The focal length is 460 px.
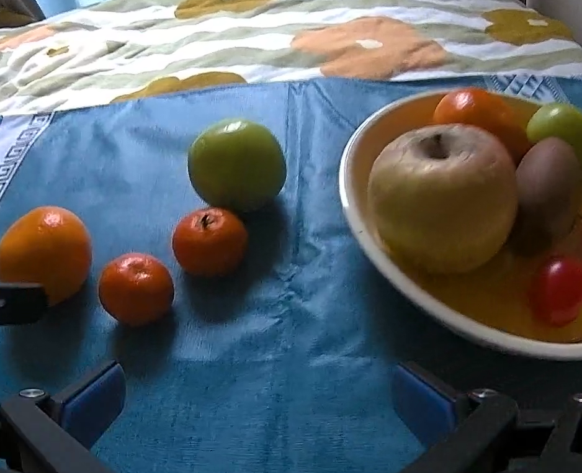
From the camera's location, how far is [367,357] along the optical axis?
0.665ft

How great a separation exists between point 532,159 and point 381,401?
146mm

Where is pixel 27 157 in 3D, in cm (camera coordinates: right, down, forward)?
(-22.5, -7.1, 34.9)

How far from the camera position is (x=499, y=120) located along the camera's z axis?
0.780 ft

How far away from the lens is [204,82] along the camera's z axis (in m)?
0.77

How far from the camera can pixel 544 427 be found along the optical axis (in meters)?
0.08

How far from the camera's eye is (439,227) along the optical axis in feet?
0.62

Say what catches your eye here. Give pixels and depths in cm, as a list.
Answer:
- orange [43,253]: 21.5 cm
- kiwi [546,185]: 20.8 cm
- flowered duvet [223,24]: 96.2 cm

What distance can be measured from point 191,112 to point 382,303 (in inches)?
9.14

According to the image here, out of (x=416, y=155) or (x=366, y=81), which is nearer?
(x=416, y=155)

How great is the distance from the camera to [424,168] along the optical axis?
19.5cm

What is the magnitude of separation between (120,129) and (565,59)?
797 millimetres

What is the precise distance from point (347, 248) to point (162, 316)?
0.338 ft

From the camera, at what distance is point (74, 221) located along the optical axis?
23.2 cm

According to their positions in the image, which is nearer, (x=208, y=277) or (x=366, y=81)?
(x=208, y=277)

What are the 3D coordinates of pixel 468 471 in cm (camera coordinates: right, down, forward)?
(3.0, 3.8, 6.6)

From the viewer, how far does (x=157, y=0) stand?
111.8 cm

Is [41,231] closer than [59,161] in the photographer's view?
Yes
